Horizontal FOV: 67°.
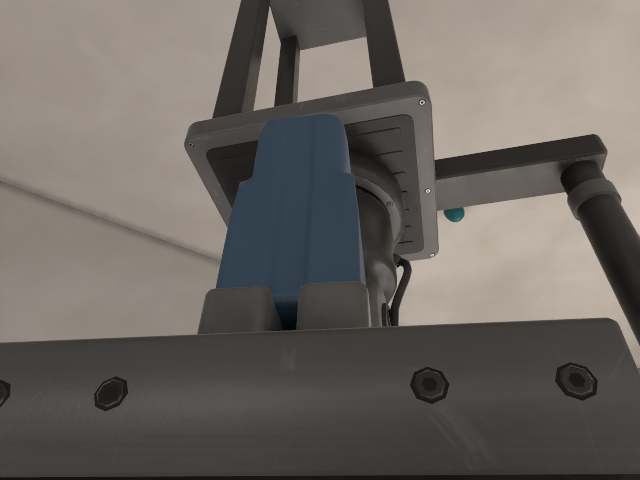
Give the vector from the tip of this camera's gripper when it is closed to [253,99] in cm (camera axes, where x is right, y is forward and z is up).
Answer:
(-5.9, 31.6, 11.2)

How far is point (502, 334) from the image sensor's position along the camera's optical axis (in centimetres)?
6.5

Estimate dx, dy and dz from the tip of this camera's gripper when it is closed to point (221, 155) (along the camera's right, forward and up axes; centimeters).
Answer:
(-7.5, 24.8, 4.8)

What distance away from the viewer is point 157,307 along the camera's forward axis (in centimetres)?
167.6

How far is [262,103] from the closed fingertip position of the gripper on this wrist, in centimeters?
132.7

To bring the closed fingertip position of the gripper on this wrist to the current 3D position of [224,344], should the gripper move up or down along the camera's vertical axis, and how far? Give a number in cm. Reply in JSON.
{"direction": "down", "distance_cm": 3.3}

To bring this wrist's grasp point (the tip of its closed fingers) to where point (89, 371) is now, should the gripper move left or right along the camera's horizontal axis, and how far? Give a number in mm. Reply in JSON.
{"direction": "left", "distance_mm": 31}

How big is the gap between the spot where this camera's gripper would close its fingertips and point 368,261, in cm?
21.3

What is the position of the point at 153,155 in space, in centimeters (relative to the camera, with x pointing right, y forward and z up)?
(-52.9, 153.6, 26.9)

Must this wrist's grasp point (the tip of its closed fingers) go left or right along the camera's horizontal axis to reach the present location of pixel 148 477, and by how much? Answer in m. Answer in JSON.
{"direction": "left", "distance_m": 0.019}

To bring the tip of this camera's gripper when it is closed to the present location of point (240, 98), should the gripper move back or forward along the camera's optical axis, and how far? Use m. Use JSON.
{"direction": "forward", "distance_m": 0.283}

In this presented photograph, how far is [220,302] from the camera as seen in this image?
8.1cm

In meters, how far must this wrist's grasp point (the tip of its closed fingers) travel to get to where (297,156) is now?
0.02

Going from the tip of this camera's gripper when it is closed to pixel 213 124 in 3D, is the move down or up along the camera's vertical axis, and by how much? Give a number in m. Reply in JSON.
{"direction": "up", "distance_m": 0.071}

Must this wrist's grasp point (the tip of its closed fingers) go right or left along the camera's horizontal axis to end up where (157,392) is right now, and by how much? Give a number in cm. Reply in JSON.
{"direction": "left", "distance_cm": 2.0}

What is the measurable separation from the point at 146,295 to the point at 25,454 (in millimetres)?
1719

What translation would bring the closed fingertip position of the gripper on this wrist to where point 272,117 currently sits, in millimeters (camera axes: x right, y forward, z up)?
(-33, 229, 73)

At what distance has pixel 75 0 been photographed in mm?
1174

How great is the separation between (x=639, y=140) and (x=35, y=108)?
1.82 metres

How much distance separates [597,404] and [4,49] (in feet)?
5.16
